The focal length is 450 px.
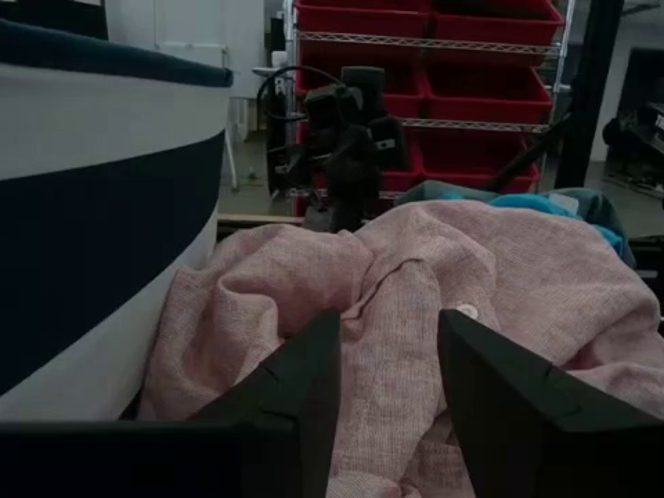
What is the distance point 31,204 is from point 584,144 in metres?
0.751

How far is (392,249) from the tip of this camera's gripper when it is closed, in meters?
0.186

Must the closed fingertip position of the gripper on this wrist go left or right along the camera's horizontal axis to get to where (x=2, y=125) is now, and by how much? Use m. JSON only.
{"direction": "left", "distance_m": 0.102}

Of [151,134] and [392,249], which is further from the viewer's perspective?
[392,249]

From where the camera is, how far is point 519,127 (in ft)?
3.324

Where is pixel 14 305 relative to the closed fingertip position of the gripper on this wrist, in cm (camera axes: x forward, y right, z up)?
(3.1, -11.2, 0.3)

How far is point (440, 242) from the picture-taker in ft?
0.925

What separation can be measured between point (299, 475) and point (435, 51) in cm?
112.7

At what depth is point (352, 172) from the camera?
53.3cm

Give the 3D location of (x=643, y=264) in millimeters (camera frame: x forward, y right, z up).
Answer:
(779, 567, -29)

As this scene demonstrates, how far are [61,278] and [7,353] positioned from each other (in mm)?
29

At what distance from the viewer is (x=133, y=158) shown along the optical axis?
187 mm

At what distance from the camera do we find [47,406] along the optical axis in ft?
0.536

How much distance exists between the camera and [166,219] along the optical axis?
23.7 cm

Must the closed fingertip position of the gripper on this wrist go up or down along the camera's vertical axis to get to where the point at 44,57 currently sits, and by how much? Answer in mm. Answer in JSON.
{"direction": "up", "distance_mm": 74}

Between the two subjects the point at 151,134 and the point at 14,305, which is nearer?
the point at 14,305

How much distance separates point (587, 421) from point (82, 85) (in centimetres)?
16.1

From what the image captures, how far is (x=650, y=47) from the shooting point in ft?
12.417

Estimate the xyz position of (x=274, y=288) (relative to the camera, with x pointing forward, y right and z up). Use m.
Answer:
(0.271, -0.034, -0.024)

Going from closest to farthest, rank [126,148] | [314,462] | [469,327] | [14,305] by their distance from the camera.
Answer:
[314,462], [469,327], [14,305], [126,148]

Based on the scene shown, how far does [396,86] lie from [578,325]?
0.942 m

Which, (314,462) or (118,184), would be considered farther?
(118,184)

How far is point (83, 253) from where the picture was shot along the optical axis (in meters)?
0.169

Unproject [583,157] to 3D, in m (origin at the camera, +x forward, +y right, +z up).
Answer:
(0.693, 0.401, 0.147)

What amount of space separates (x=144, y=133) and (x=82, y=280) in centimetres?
6.4

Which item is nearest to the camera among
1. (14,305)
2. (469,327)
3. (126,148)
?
(469,327)

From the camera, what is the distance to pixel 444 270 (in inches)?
10.68
